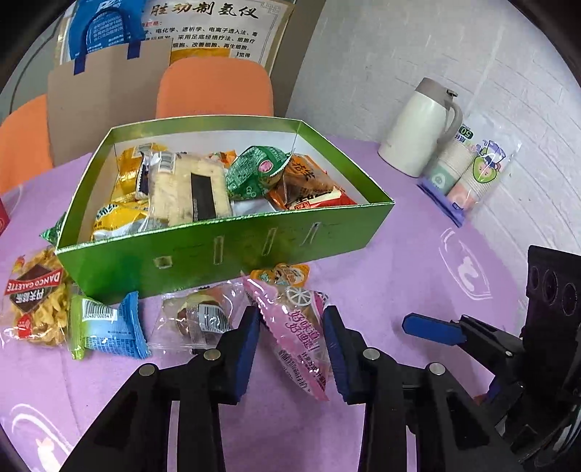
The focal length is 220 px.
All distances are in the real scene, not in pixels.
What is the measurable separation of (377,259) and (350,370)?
0.628 feet

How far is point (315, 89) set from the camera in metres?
0.750

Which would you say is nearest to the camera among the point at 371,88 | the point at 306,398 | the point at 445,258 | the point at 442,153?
the point at 306,398

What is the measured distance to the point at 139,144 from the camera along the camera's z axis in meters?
0.214

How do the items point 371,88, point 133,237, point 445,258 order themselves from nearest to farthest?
point 133,237 → point 445,258 → point 371,88

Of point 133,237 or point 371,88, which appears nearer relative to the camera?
point 133,237

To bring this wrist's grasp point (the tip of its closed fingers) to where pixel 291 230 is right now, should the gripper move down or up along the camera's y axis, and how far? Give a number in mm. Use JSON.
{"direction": "up", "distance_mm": 53}

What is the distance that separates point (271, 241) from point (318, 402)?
12.1 centimetres

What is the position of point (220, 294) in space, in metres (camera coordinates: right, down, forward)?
(-0.046, 0.025, 0.137)

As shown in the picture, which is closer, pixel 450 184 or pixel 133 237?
pixel 133 237

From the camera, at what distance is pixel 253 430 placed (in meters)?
0.110

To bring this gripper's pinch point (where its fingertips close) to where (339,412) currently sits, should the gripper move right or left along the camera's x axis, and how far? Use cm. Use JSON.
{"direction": "right", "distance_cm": 3.5}

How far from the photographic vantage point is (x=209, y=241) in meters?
0.131

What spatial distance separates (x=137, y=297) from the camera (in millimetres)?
128

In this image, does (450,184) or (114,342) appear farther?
(450,184)

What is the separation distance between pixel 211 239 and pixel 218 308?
0.042m

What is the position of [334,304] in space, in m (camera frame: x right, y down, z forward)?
(0.037, 0.043, 0.190)

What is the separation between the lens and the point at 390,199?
20.1cm

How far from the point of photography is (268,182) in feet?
0.532

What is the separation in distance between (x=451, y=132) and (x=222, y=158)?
0.469 meters

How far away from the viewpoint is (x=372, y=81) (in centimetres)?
53.3

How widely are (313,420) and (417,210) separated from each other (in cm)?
38.5

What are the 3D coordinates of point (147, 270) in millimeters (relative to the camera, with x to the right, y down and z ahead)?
(-94, 10, 124)

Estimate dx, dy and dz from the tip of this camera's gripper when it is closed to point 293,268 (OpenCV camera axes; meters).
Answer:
(0.001, -0.024, 0.057)

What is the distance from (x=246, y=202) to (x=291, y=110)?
0.981 metres

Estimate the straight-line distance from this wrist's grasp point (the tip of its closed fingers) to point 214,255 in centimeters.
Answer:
6.4

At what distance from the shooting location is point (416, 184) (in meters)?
0.460
